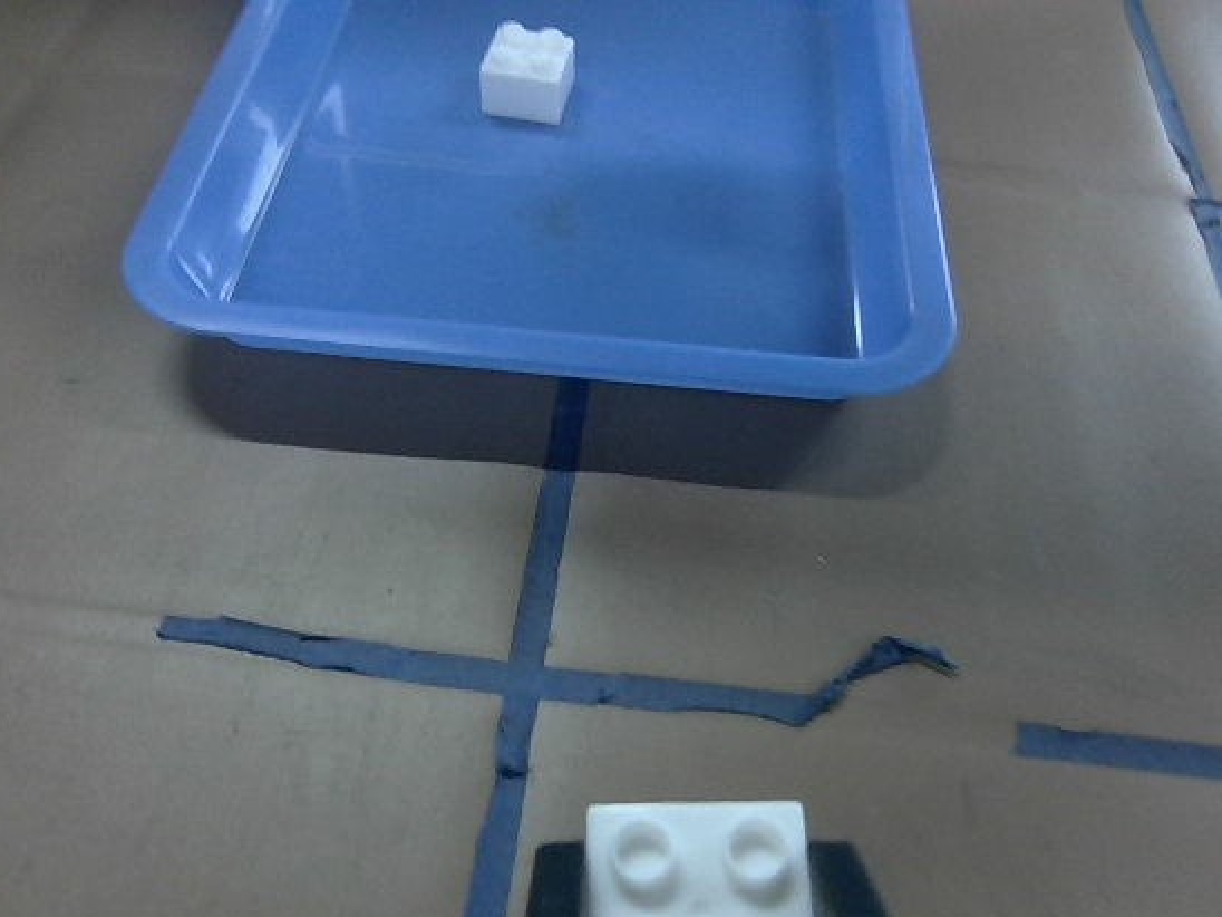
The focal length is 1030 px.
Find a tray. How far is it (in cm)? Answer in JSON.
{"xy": [721, 224], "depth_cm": 39.5}
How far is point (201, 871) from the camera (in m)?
0.250
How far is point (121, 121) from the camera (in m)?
0.416
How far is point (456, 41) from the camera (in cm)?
45.8
